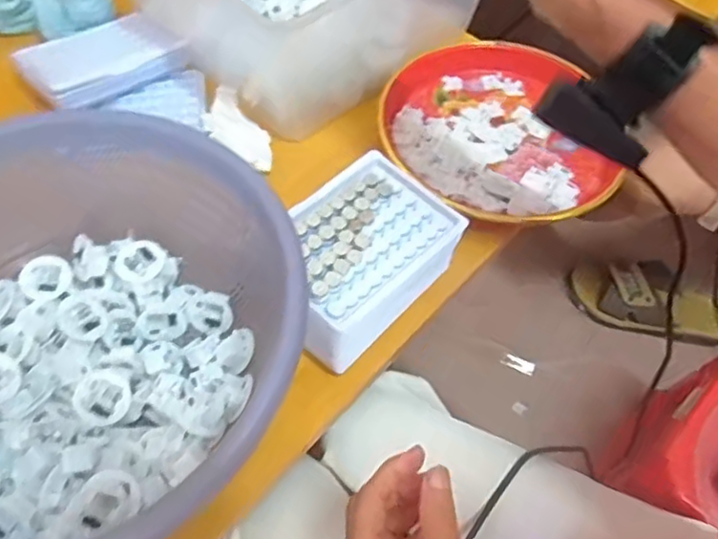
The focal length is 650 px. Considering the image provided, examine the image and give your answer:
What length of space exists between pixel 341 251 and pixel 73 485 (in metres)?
0.215

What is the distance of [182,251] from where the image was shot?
0.489m

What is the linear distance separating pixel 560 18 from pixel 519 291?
756mm

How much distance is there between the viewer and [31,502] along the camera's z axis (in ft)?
1.193

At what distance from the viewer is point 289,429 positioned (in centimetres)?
46.9

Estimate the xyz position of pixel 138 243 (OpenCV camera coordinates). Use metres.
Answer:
(-0.159, -0.019, 0.473)

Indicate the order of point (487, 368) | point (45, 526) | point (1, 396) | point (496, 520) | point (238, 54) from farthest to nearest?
point (487, 368)
point (238, 54)
point (496, 520)
point (1, 396)
point (45, 526)

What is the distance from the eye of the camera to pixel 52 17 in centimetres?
63.5

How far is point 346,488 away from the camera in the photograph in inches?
19.89

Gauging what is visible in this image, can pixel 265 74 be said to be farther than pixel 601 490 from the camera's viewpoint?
Yes

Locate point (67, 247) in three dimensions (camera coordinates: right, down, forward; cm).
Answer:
(-21.1, -1.6, 47.7)

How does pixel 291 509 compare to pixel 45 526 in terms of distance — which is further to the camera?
pixel 291 509

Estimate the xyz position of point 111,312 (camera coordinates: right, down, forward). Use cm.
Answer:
(-17.3, 3.0, 45.8)

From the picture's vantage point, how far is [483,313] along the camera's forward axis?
3.492ft

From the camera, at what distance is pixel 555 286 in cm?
109.2

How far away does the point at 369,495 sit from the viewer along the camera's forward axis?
0.342 meters

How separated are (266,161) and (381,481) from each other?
1.026 ft

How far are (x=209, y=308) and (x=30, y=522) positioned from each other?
17.0cm

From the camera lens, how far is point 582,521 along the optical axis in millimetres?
463

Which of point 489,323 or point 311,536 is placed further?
point 489,323

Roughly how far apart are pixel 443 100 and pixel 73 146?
34.1 cm

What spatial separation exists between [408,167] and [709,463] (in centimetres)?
44.4

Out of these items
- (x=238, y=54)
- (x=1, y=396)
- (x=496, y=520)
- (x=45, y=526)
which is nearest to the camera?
(x=45, y=526)
